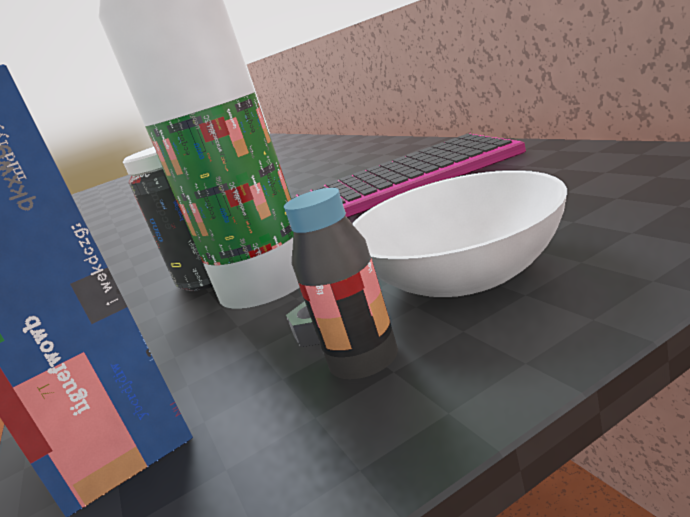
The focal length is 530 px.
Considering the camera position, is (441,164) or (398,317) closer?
(398,317)

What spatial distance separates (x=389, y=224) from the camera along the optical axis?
41.8cm

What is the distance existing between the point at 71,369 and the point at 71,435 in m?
0.033

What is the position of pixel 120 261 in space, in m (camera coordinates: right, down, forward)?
(-0.287, 0.004, 0.693)

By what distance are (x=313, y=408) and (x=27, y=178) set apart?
17.3cm

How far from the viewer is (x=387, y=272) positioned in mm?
326

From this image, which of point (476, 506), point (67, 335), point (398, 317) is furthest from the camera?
point (398, 317)

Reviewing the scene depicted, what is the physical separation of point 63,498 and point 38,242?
12.5cm

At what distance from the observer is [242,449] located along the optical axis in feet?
0.892

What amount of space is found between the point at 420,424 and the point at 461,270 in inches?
3.71

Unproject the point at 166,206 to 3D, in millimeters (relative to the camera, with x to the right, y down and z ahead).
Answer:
(-155, -45, 470)

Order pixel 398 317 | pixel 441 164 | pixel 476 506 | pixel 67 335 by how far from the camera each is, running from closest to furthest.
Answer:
1. pixel 476 506
2. pixel 67 335
3. pixel 398 317
4. pixel 441 164

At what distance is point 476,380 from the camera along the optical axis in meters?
0.267

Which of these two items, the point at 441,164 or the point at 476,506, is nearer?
the point at 476,506

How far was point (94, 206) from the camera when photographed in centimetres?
121.2

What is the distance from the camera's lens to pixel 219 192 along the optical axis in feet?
1.310

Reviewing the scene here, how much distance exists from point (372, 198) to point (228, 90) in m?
0.233

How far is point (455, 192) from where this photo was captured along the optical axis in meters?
0.426

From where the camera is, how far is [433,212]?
42.8cm

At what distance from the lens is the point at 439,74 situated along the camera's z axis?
2.912ft

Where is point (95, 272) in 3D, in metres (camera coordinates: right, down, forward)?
(-0.116, 0.007, 0.253)

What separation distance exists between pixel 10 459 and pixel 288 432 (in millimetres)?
185

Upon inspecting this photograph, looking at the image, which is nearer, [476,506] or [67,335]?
[476,506]
